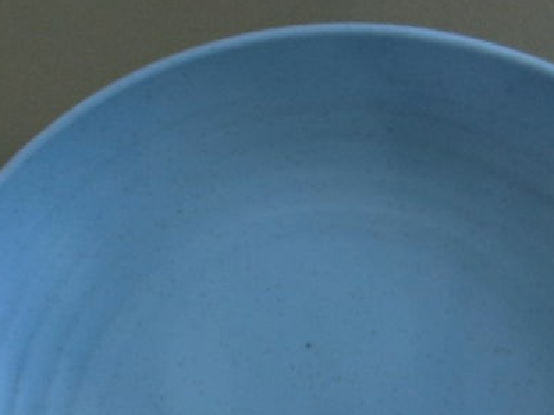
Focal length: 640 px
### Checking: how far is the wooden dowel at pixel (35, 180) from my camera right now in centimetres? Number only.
Not found

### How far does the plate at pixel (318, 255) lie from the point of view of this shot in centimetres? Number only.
16.9

